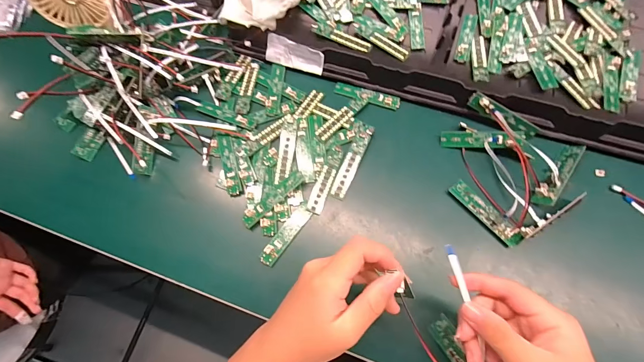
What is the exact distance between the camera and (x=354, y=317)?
20.9 centimetres

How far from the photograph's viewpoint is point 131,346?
855mm

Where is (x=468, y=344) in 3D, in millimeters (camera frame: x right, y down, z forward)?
(109, 122, 230)

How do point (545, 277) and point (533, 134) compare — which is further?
point (533, 134)

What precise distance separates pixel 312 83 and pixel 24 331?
67.9cm

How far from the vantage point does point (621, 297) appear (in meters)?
0.300

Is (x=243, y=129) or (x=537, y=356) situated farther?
(x=243, y=129)

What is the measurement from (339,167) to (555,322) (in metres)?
0.233

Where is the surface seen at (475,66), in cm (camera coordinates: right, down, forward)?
(19.1, -14.2, 38.3)

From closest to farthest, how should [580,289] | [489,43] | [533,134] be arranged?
[580,289] → [533,134] → [489,43]

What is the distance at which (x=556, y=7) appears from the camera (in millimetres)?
410

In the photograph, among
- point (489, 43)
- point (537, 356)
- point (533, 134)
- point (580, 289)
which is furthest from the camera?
point (489, 43)

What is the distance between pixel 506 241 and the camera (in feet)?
1.048

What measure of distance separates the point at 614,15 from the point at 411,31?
0.251m

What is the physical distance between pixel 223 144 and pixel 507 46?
37.3 cm

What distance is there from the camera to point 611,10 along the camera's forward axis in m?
0.394

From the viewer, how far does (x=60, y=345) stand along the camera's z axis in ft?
3.257

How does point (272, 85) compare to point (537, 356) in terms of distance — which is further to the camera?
point (272, 85)

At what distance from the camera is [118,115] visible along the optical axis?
0.384m

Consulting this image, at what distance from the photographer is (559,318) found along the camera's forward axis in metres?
0.208

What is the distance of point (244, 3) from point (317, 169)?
0.214m

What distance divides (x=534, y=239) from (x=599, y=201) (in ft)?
0.296

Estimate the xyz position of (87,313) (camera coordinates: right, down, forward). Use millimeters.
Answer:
(-757, 428, 1000)
